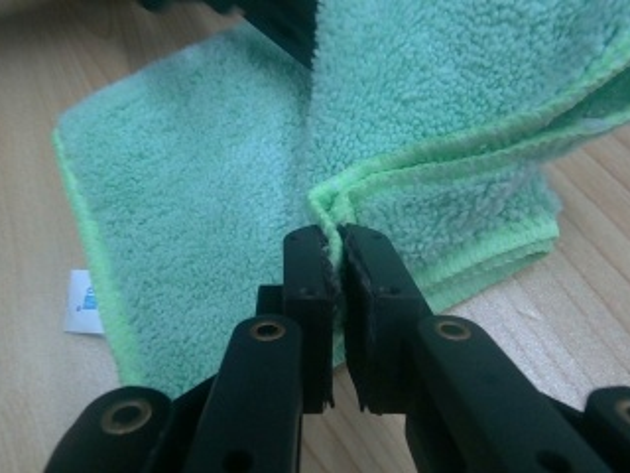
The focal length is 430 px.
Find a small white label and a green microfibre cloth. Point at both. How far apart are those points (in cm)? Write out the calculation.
Small white label: at (81, 322), depth: about 13.8 cm
Green microfibre cloth: at (239, 146), depth: about 13.5 cm
Offset in the image plane: about 7.6 cm
Depth offset = 13.8 - 13.5 = 0.3 cm
Straight-line distance = sqrt(offset in the image plane^2 + depth offset^2) = sqrt(7.6^2 + 0.3^2) = 7.6 cm
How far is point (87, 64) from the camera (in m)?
0.191
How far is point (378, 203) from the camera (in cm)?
9.5
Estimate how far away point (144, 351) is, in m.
0.107
